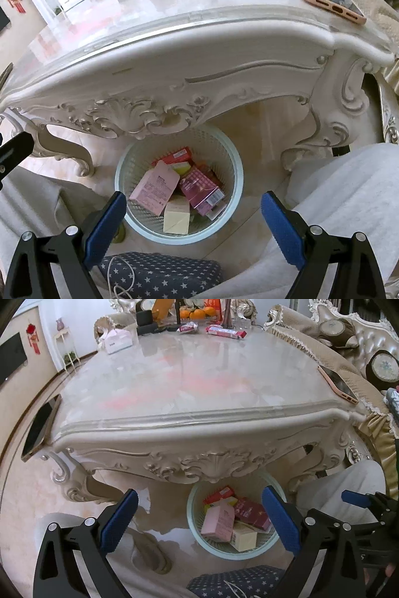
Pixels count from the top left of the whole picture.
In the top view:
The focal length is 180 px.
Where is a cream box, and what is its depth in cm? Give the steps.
Position in the image: (177, 214)
Opposite edges: (163, 213), (190, 215)
Size in pixels = √((190 - 163)² + (215 - 213)²) = 27 px
Real size ≈ 4.8 cm
Depth = focal length · real size / size in pixels = 180 · 4.8 / 27 = 32.0 cm
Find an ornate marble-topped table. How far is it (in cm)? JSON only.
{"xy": [180, 48], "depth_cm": 12.8}
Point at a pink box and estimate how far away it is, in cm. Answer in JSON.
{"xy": [155, 188], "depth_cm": 34.5}
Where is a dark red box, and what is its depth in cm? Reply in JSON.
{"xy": [201, 188], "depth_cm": 33.5}
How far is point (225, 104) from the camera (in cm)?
25.4
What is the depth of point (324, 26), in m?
0.104
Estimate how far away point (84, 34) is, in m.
0.149
